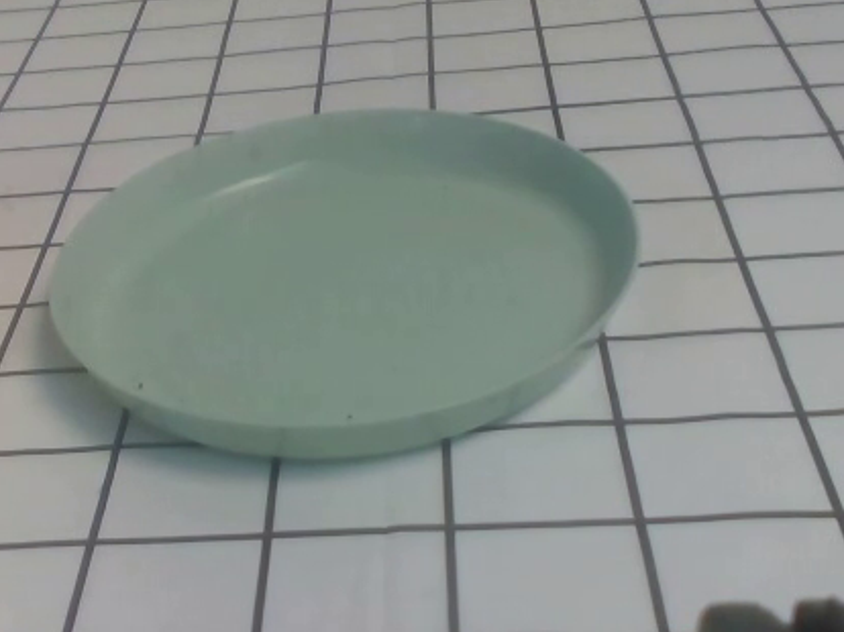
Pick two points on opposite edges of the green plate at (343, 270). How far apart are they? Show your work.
Actual span ≈ 18.8 cm
Edges: (49, 285), (628, 285)
Span in pixels = 628 − 49 = 579 px
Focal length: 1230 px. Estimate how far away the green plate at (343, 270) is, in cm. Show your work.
Depth = focal length × actual span / span in pixels = 1230 × 18.8 / 579 = 39.9 cm
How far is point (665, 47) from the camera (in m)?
0.564
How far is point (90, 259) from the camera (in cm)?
43.1
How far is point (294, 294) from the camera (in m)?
0.422
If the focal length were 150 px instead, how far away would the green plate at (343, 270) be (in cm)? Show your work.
Depth = focal length × actual span / span in pixels = 150 × 18.8 / 579 = 4.9 cm
